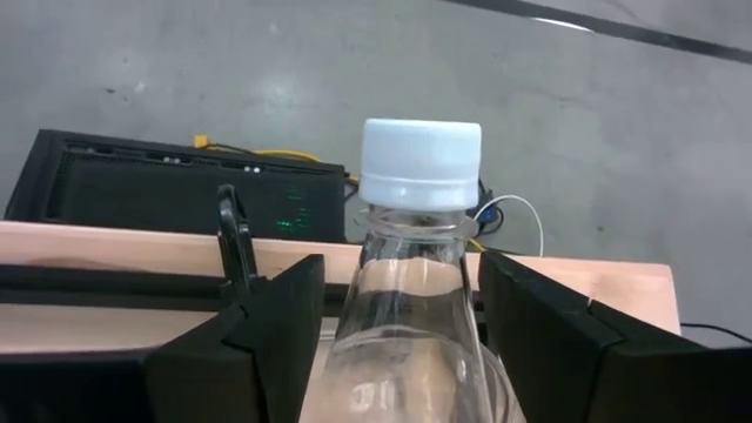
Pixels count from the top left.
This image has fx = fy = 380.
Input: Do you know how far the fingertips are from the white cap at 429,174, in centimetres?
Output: about 2.9cm
